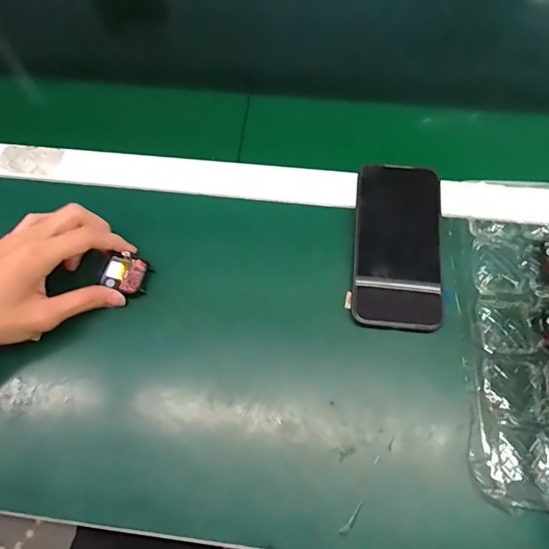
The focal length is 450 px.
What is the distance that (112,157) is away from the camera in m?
0.486

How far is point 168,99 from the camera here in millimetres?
611

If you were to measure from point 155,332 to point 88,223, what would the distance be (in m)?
0.117

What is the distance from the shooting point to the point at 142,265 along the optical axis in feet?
1.383

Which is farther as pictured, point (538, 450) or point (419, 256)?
point (419, 256)

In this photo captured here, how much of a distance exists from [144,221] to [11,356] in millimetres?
166

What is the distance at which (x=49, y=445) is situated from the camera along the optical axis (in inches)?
15.95

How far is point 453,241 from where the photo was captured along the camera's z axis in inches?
16.69

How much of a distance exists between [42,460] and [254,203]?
303 mm

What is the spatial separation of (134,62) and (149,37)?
3.67 inches

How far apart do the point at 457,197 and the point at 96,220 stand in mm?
338

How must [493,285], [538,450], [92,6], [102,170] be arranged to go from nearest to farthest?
[538,450], [493,285], [102,170], [92,6]

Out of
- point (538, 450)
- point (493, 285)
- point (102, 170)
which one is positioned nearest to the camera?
point (538, 450)

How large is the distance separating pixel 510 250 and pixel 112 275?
368 millimetres

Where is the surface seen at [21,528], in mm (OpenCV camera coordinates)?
(-570, 573, 1023)

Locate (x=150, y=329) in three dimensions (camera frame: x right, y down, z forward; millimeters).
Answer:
(-117, 52, 431)

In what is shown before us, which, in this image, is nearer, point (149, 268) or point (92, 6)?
point (149, 268)

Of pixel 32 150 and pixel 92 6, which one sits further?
pixel 92 6

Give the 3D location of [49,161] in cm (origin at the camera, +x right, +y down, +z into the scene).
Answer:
(-24.0, -12.0, 48.4)

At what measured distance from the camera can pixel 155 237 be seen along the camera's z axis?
1.442 feet

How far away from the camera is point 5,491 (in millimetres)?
390

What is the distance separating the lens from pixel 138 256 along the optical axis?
0.427m

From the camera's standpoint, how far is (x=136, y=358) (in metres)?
0.432
